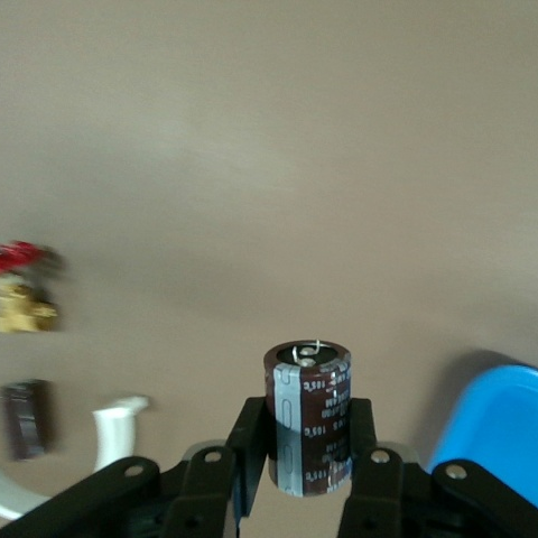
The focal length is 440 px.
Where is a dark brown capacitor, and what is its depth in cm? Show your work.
Position in the image: (308, 416)
Opposite edges: (307, 341), (309, 495)
Span in the image = sqrt((309 - 307)^2 + (495 - 341)^2) = 154 px
True span ≈ 5.1 cm
Depth = focal length * true span / span in the image = 440 * 5.1 / 154 = 14.6 cm
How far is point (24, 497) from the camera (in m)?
0.388
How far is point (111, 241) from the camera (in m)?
0.355
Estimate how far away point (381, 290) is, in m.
0.335
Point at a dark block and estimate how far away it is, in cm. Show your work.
Position in the image: (27, 418)
Opposite edges: (23, 382), (34, 458)
Span in the image = sqrt((34 - 23)^2 + (458 - 382)^2) = 77 px
True span ≈ 6.5 cm
Depth = focal length * true span / span in the image = 440 * 6.5 / 77 = 37.1 cm
